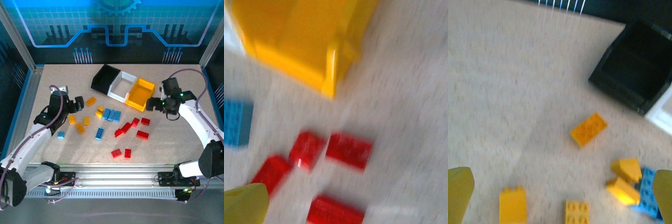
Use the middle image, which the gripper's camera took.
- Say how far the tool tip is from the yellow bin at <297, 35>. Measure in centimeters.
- 22.2 centimeters
